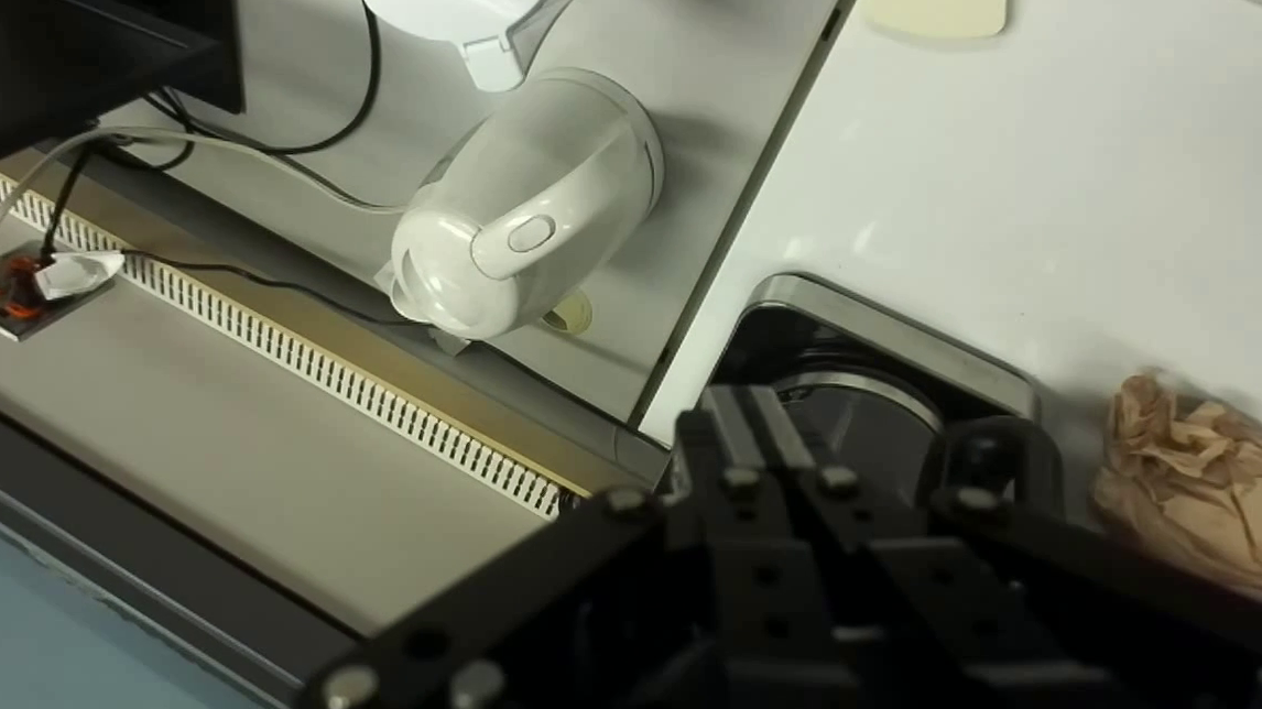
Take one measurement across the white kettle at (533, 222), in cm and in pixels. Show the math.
Real size ≈ 13.9 cm
Opposite edges: (457, 144), (586, 277)
Apparent size = √((586 - 457)² + (277 - 144)²) = 185 px
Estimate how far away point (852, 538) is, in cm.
11.4
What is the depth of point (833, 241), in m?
0.527
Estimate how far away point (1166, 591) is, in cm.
10.2
